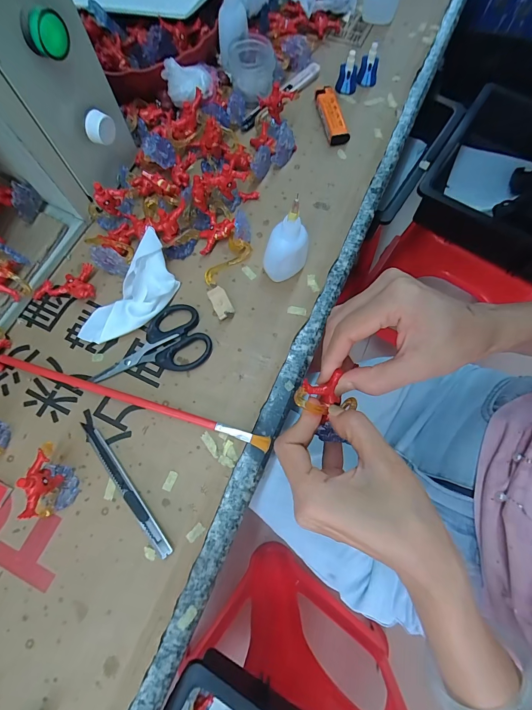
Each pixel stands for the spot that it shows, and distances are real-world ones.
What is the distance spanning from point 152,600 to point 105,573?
0.142 ft

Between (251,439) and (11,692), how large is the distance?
246 mm

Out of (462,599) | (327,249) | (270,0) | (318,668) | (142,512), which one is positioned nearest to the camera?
(462,599)

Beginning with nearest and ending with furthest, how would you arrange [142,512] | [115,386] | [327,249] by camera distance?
[142,512], [115,386], [327,249]

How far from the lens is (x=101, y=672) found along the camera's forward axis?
9.59 inches

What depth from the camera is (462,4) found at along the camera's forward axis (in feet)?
1.527

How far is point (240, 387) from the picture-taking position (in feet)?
1.013

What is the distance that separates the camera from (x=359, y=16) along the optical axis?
46.0 cm

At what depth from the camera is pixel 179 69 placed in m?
0.355

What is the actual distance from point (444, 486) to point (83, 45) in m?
0.513

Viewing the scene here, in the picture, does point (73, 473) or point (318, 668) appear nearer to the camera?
point (73, 473)

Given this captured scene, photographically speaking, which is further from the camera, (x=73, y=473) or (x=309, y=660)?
(x=309, y=660)

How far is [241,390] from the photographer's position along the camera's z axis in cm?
30.8

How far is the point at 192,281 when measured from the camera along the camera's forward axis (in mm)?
343

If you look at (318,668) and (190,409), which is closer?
(190,409)

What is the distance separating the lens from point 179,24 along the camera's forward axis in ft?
1.271

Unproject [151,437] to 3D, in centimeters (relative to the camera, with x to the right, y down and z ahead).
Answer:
(-10.2, 7.3, 29.7)

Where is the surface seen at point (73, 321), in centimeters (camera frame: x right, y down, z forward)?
(-19.2, -3.4, 33.3)

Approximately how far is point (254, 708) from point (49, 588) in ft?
0.897

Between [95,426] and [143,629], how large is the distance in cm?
16.2

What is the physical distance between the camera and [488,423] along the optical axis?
13.27 inches

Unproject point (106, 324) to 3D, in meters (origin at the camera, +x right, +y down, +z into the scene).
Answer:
(-0.150, -0.029, 0.315)

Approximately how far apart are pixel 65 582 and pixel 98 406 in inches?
5.47
